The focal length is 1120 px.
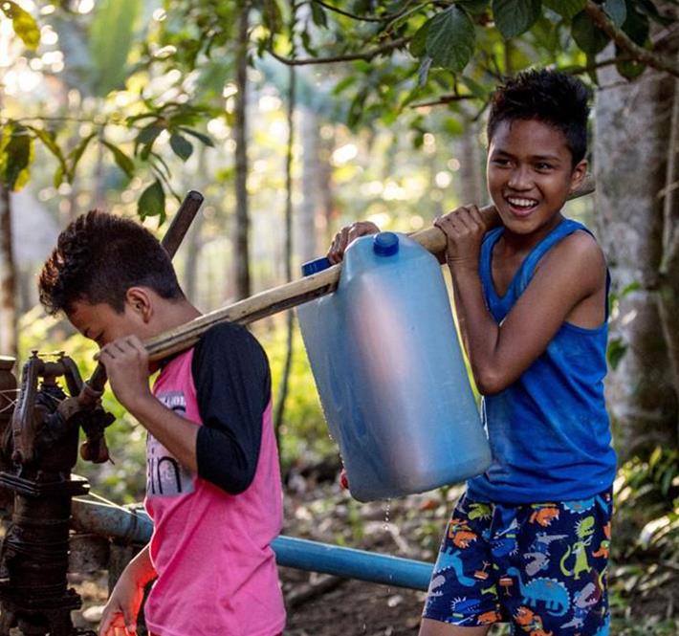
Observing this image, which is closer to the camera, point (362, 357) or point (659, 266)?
point (362, 357)

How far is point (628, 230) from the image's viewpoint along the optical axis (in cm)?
447

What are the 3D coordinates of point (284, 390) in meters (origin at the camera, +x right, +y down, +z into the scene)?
(-0.28, 0.37, 5.68)

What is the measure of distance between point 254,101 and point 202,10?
27.3 ft

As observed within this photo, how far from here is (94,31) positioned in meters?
10.5

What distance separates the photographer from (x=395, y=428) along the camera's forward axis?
1.97 metres

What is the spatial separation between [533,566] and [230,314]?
0.81 m

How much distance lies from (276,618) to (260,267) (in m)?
40.4

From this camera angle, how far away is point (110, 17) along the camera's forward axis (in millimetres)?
10258

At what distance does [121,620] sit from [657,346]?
284 centimetres

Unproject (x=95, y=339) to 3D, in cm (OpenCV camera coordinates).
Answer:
(-43, 4, 197)

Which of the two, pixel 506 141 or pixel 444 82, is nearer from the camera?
pixel 506 141

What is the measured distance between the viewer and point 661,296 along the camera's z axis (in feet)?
12.4

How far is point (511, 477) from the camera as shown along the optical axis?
2211 millimetres

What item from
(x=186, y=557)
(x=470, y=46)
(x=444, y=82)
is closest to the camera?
(x=186, y=557)

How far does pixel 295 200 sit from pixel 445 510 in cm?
1998

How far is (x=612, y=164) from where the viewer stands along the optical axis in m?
4.53

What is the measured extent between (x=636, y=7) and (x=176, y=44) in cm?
234

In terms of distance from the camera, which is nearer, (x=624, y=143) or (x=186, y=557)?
(x=186, y=557)

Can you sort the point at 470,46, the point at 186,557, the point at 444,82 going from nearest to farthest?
1. the point at 186,557
2. the point at 470,46
3. the point at 444,82

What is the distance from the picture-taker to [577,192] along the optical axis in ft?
7.39

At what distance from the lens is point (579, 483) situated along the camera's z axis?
218 cm

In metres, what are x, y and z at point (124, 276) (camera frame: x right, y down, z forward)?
(-0.37, -0.07, 1.94)
